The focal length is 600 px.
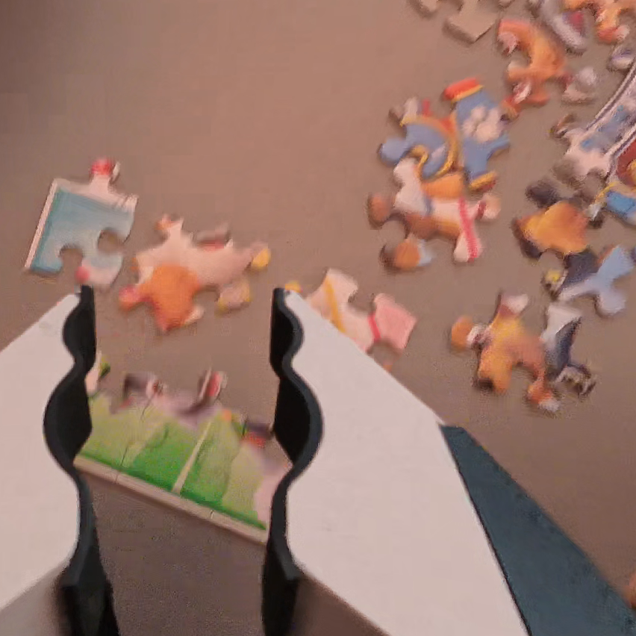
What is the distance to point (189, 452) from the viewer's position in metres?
0.21

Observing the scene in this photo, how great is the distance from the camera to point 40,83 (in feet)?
0.74

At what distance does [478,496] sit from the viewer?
0.281 ft

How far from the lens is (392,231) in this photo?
0.820 ft

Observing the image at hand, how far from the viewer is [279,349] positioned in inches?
5.07

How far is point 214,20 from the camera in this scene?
9.88 inches
